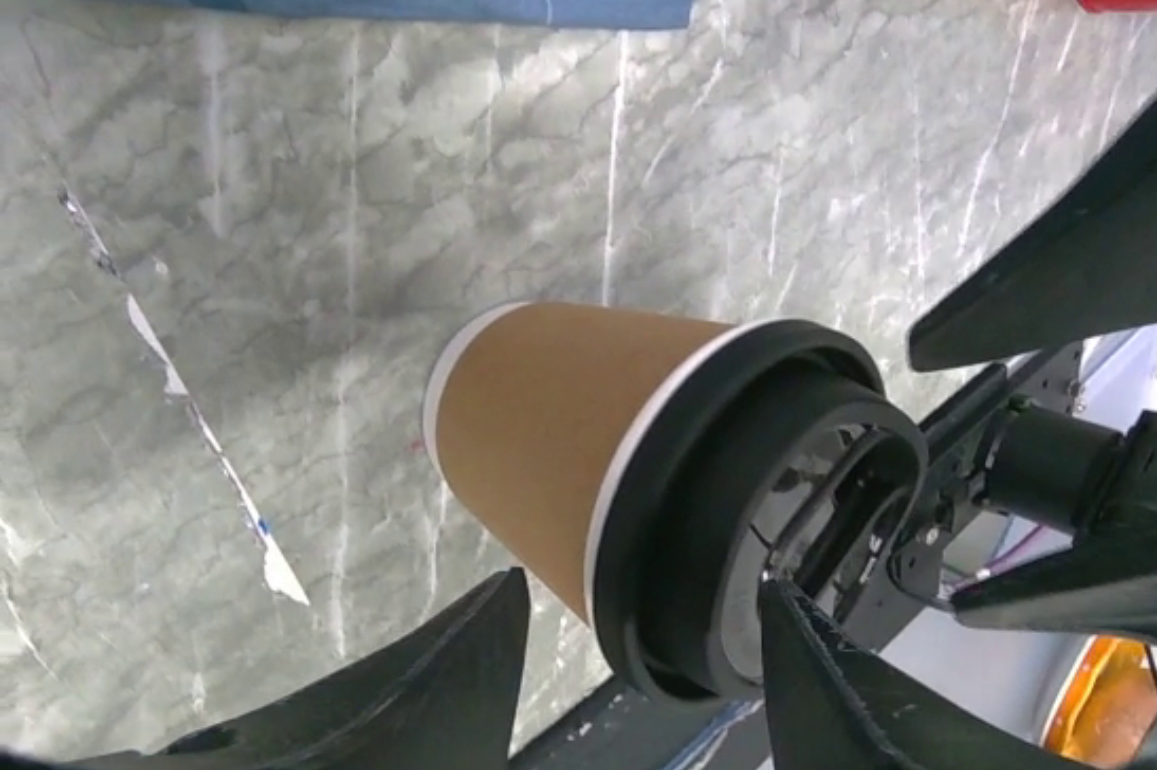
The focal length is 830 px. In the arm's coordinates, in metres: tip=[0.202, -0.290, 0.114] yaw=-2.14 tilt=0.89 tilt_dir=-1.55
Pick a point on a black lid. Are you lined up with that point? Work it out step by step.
Black lid: pixel (730, 512)
Spot straight below the gripper: (613, 579)
Error right in the picture ≈ 0.015 m
Error up in the picture ≈ 0.013 m
Picture right, in the arm's axes = (cos(yaw), sin(yaw)) = (cos(-2.14), sin(-2.14)) = (-0.539, -0.842)
Picture up, in the arm's axes = (-sin(yaw), cos(yaw)) = (0.842, -0.539)
Move = error right · picture right + error up · picture up = 0.015 · (-0.539, -0.842) + 0.013 · (0.842, -0.539) = (0.003, -0.020) m
Target = tip + move = (0.202, -0.290) + (0.003, -0.020) = (0.205, -0.310) m
Length of the move = √(0.003² + (-0.020)²) = 0.02022 m
Lined up (within 0.02 m)? 0.02022 ≥ 0.02, so no
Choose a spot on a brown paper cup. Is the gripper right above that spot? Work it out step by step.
Brown paper cup: pixel (540, 449)
Spot straight below the gripper: (613, 579)
Error right in the picture ≈ 0.007 m (measured in the arm's xy plane; from this camera angle, the point appears left of the landing spot)
Error up in the picture ≈ 0.014 m
Picture right, in the arm's axes = (cos(yaw), sin(yaw)) = (cos(-2.14), sin(-2.14)) = (-0.539, -0.842)
Picture up, in the arm's axes = (-sin(yaw), cos(yaw)) = (0.842, -0.539)
Move = error right · picture right + error up · picture up = 0.007 · (-0.539, -0.842) + 0.014 · (0.842, -0.539) = (0.008, -0.013) m
Target = tip + move = (0.202, -0.290) + (0.008, -0.013) = (0.210, -0.303) m
Length of the move = √(0.008² + (-0.013)²) = 0.015 m
Lined up (within 0.02 m)? 0.015 < 0.02, so yes
